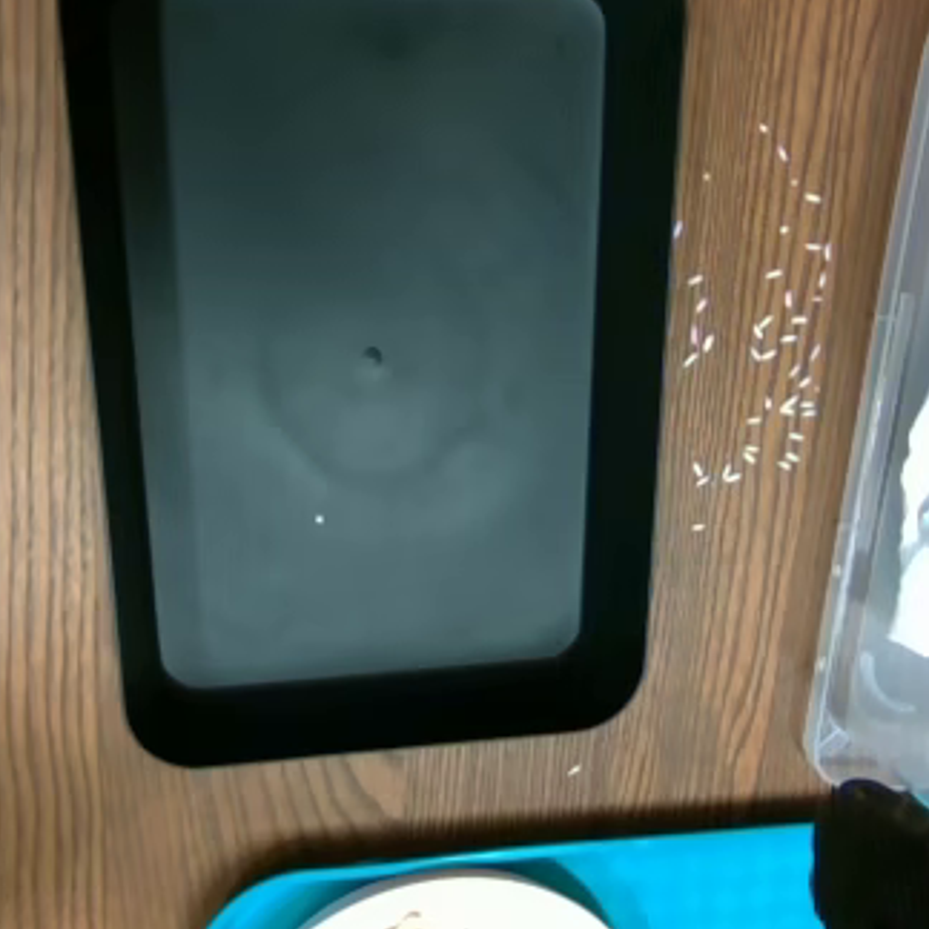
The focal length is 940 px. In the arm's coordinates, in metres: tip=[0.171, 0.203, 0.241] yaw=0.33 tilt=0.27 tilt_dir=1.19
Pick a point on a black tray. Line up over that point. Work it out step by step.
Black tray: pixel (377, 141)
Spot straight below the gripper: (250, 410)
Gap right in the picture: about 0.044 m
Gap up in the picture: about 0.092 m
Picture right, in the arm's axes = (cos(yaw), sin(yaw)) = (cos(0.33), sin(0.33)) = (0.946, 0.324)
Picture up, in the arm's axes = (-sin(yaw), cos(yaw)) = (-0.324, 0.946)
Move = gap right * picture right + gap up * picture up = 0.044 * (0.946, 0.324) + 0.092 * (-0.324, 0.946) = (0.012, 0.101) m
Goal = tip + move = (0.171, 0.203) + (0.012, 0.101) = (0.183, 0.304) m
Length of the move = sqrt(0.012^2 + 0.101^2) = 0.102 m
Lined up to begin with (within 0.02 m)? 0.102 >= 0.02, so no
